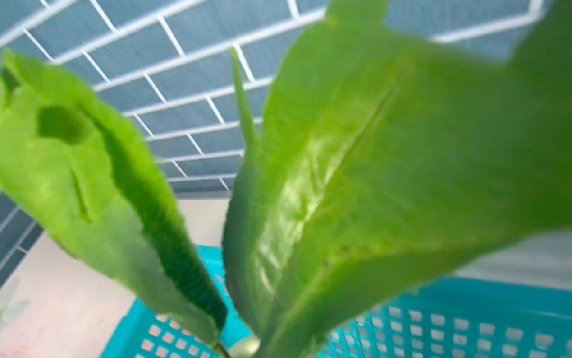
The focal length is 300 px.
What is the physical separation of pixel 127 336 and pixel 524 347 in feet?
0.777

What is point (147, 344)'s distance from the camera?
23.3 cm

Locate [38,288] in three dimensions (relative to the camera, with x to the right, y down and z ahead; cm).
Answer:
(-40.7, 16.8, 45.6)

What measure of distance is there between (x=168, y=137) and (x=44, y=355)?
0.319m

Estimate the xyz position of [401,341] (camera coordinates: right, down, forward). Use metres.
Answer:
(0.071, 0.095, 0.185)

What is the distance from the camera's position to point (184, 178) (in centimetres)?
48.7

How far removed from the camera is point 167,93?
1.187ft

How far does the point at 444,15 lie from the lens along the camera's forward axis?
9.42 inches

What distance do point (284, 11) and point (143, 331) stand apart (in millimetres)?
258

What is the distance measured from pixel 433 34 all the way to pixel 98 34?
321 mm

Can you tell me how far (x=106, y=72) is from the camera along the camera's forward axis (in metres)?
0.363

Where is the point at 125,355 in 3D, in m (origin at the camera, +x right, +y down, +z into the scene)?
(-0.114, 0.116, 0.196)

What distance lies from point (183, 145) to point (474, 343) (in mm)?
382

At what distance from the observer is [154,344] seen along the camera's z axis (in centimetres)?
21.2

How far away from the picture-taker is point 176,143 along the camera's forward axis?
1.401ft

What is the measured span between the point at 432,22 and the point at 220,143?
25.6cm

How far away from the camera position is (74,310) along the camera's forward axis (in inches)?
15.54

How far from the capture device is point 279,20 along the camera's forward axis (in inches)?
10.64
